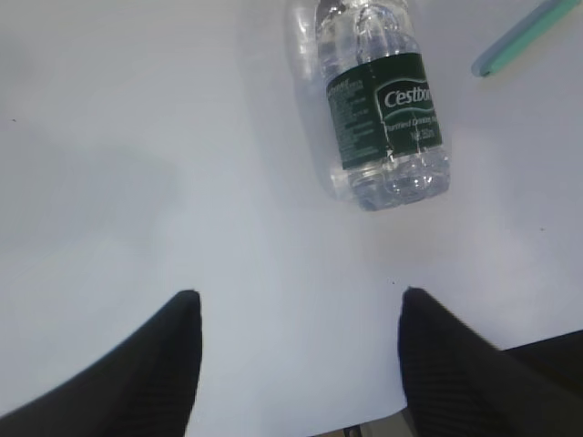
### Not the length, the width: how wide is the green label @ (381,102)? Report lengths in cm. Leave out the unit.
5.6

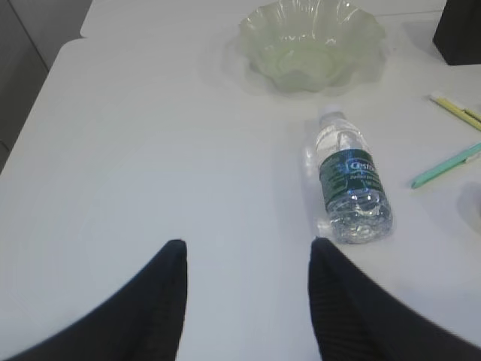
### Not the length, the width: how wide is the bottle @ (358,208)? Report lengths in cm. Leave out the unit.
5.7

